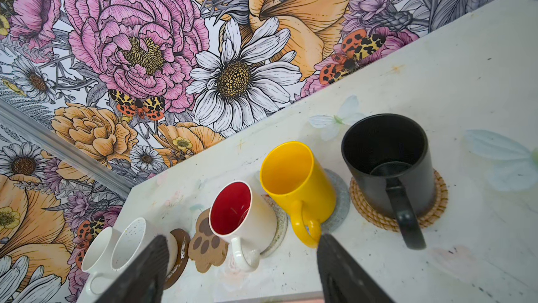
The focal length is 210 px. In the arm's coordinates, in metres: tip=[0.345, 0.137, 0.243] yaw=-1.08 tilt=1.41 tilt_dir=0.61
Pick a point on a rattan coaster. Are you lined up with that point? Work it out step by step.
Rattan coaster: pixel (441, 203)
Spot straight below the gripper: below the picture
Offset right in the picture ≈ 0.125 m
Offset up in the picture ≈ 0.096 m
Picture right, in the arm's axes = (cos(yaw), sin(yaw)) = (cos(-1.08), sin(-1.08)) = (0.471, -0.882)
Picture up, in the arm's axes = (-sin(yaw), cos(yaw)) = (0.882, 0.471)
Move = offset right × picture right + offset up × picture up = 0.125 × (0.471, -0.882) + 0.096 × (0.882, 0.471) = (0.144, -0.065) m
New position = tip + move = (0.345, 0.137) + (0.144, -0.065) = (0.489, 0.072) m
Length of the move = √(0.144² + (-0.065)²) = 0.158 m
Lined up (within 0.02 m)? 0.158 ≥ 0.02, so no
